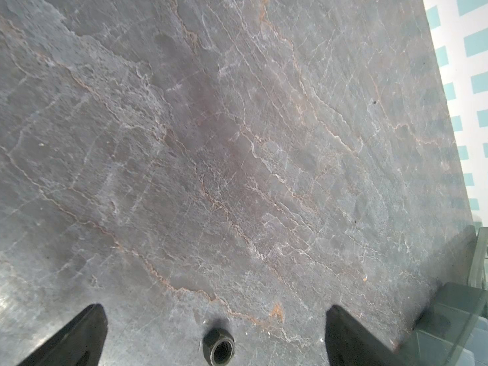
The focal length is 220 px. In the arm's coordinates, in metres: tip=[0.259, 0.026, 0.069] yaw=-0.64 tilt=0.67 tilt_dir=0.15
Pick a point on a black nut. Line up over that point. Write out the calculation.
Black nut: pixel (218, 342)
Going straight down, the gripper lands at: (165, 273)
Gap right in the picture ≈ 0.034 m
Gap up in the picture ≈ -0.048 m
Picture right, in the arm's axes = (cos(yaw), sin(yaw)) = (cos(-0.64), sin(-0.64)) = (0.802, -0.597)
Picture up, in the arm's axes = (-sin(yaw), cos(yaw)) = (0.597, 0.802)
Move = gap right × picture right + gap up × picture up = 0.034 × (0.802, -0.597) + (-0.048) × (0.597, 0.802) = (-0.001, -0.059) m
New position = tip + move = (0.259, 0.026) + (-0.001, -0.059) = (0.258, -0.033) m
Length of the move = √((-0.001)² + (-0.059)²) = 0.059 m
Lined up before the move (within 0.02 m)? 0.059 ≥ 0.02, so no
